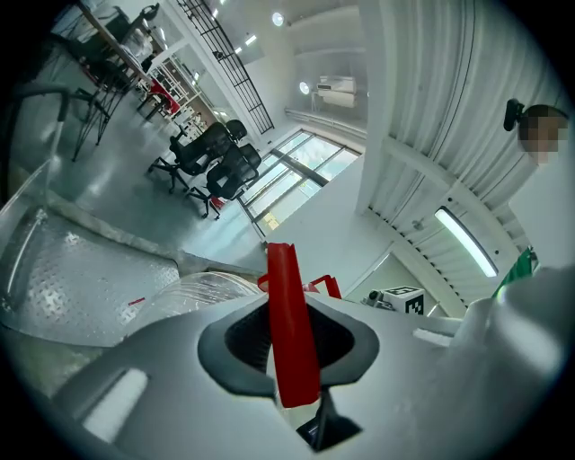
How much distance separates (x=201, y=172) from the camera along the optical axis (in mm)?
1550

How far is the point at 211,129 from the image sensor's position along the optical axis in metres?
1.183

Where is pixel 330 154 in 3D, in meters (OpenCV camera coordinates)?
(1.631, -2.742, 4.604)

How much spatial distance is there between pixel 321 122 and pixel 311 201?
3865 mm

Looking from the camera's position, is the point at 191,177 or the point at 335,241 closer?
the point at 191,177

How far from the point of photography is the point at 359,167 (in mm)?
3579

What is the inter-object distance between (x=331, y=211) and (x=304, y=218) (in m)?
0.727

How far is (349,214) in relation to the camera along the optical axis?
3.206 meters

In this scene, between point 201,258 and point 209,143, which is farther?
point 209,143

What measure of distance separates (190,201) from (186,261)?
1.020 m

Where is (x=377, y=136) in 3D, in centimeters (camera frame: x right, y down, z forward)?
(111.9, -112.2, 130.1)

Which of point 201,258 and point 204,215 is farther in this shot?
point 204,215

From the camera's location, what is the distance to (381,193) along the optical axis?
2283 millimetres

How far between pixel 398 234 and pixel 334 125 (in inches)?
176.86

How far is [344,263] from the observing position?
9.317 ft

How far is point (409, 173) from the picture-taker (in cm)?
146.1

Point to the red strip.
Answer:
[289, 332]

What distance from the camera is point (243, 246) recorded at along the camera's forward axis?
2337 mm
